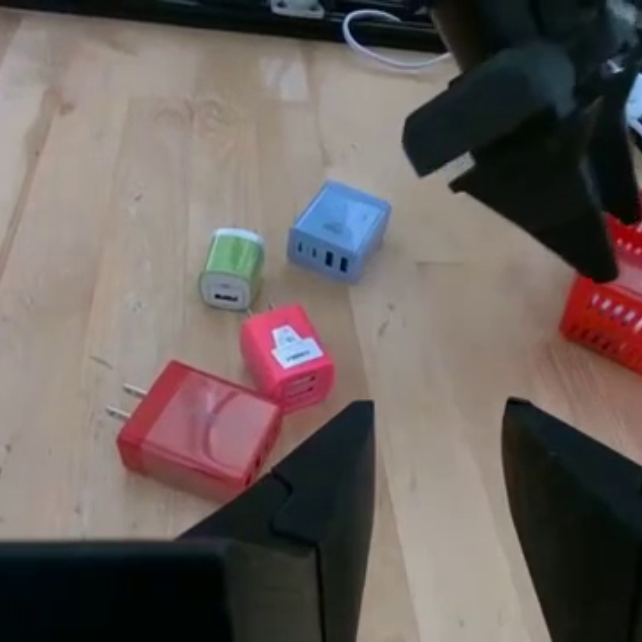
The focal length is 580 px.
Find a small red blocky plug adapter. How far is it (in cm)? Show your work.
Position in the image: (197, 436)
Edges: (136, 408), (264, 458)
Size in pixels = sqrt((264 - 136)^2 + (458 - 408)^2) = 137 px
Physical size: about 5.6 cm
Depth = focal length * physical size / size in pixels = 580 * 5.6 / 137 = 23.7 cm
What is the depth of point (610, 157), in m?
0.29
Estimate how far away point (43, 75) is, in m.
0.42
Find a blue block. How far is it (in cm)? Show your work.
Position in the image: (339, 223)
Edges: (300, 215), (376, 247)
Size in pixels = sqrt((376 - 300)^2 + (247 - 215)^2) = 82 px
Physical size: about 4.7 cm
Depth = focal length * physical size / size in pixels = 580 * 4.7 / 82 = 33.2 cm
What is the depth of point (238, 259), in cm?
29.8
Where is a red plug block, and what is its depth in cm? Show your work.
Position in the image: (284, 353)
Edges: (264, 312), (310, 403)
Size in pixels = sqrt((310 - 264)^2 + (403 - 312)^2) = 102 px
Physical size: about 4.8 cm
Depth = focal length * physical size / size in pixels = 580 * 4.8 / 102 = 27.3 cm
